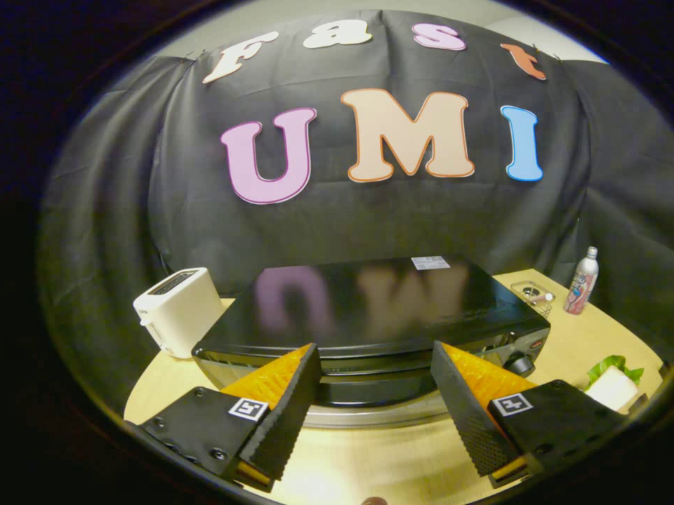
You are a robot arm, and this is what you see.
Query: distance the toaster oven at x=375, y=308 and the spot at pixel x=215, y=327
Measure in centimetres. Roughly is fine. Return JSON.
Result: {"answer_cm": 16}
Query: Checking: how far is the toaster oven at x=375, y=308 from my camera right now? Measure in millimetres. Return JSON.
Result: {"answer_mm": 203}
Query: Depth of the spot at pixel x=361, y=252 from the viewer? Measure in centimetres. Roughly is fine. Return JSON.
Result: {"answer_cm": 64}
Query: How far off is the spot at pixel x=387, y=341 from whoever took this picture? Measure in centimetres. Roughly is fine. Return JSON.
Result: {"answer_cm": 15}
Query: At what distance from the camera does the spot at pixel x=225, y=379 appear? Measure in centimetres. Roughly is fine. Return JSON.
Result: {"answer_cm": 17}
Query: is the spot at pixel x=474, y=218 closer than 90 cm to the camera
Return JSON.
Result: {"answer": true}
